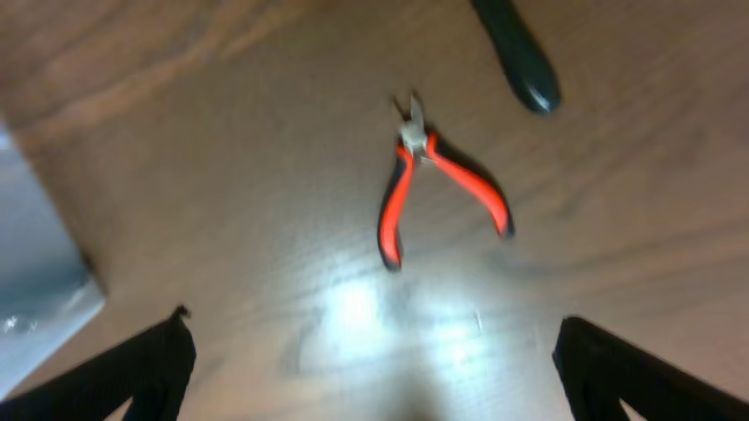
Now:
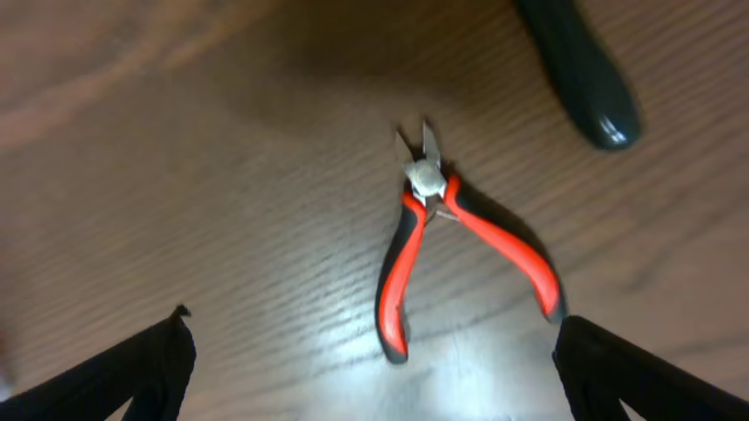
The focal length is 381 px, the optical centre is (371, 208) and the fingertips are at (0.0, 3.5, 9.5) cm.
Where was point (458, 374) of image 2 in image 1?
[438, 281]
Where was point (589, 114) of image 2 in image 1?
[525, 88]
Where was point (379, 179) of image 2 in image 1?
[379, 136]
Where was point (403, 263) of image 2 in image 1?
[397, 198]
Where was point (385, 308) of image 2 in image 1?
[385, 232]
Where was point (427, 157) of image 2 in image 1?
[414, 118]
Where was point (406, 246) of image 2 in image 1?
[399, 185]
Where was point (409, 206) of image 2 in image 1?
[401, 155]
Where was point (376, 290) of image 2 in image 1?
[378, 219]
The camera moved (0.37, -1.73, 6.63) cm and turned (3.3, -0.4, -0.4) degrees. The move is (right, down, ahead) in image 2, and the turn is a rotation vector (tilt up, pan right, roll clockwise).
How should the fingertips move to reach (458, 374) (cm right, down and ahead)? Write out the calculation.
Match in image 1: (438, 281)
Lens distortion: small
Without the rotation = (438, 281) rotated by (-3.3, 0.4, 0.4) degrees = (441, 305)
Disparity in y = 305 - 374 = -69 px
Pixels from centre = 305 - 208 = 97 px
Depth = (focal length · move down - pixels from centre · move ahead) / disparity = (381 · (-1.73) - 97 · 6.63) / (-69) = (-659.13 - 643.11) / (-69) = -1302.24 / (-69) = 18.9 cm
Right of the camera = (x - centre x) · depth / focal length = (458 - 371) · 18.9 / 381 = 4.3 cm
Down from the camera = (y - centre y) · depth / focal length = (374 - 208) · 18.9 / 381 = 8.2 cm
Offset = (right, down, depth) - fingertips = (4.3, 8.2, 18.9) - (0.0, 3.5, 9.5) = (4.3, 4.7, 9.4) cm
Between the fingers? no
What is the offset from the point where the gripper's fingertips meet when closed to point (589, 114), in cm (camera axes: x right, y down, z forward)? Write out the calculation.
Match in image 1: (525, 88)
Lens distortion: small
Without the rotation = (525, 88) rotated by (-3.3, 0.4, 0.4) degrees = (526, 112)
Disparity in x = 526 - 589 = -63 px
Pixels from centre = 526 - 371 = 155 px
Depth = (focal length · move right - pixels from centre · move ahead) / disparity = (381 · 0.37 - 155 · 6.63) / (-63) = (140.97 - 1027.65) / (-63) = -886.68 / (-63) = 14.1 cm
Right of the camera ≈ 8.2 cm
Down from the camera ≈ -3.6 cm
Offset = (right, down, depth) - fingertips = (8.2, -3.6, 14.1) - (0.0, 3.5, 9.5) = (8.2, -7.1, 4.6) cm
Between the fingers? no
